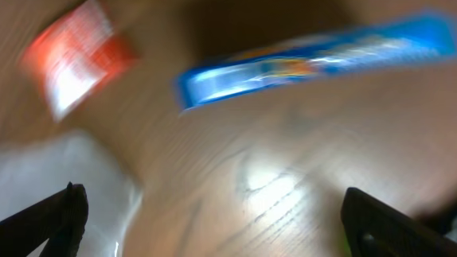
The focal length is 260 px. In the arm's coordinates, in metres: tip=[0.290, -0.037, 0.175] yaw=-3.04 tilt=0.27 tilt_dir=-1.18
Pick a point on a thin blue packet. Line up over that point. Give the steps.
Thin blue packet: at (410, 42)
Where the gripper would land: (228, 115)
Error right in the image ≈ 0.115 m
Error up in the image ≈ 0.067 m
Image right, in the arm's axes = (cos(yaw), sin(yaw)) = (cos(-3.04), sin(-3.04)) = (-0.995, -0.101)
Image up, in the arm's axes = (-sin(yaw), cos(yaw)) = (0.101, -0.995)
Move = error right × image right + error up × image up = 0.115 × (-0.995, -0.101) + 0.067 × (0.101, -0.995) = (-0.108, -0.078) m
New position = tip + move = (0.290, -0.037) + (-0.108, -0.078) = (0.182, -0.115) m
Distance to move = √((-0.108)² + (-0.078)²) = 0.133 m
Lined up already (within 0.02 m)? 0.133 ≥ 0.02, so no
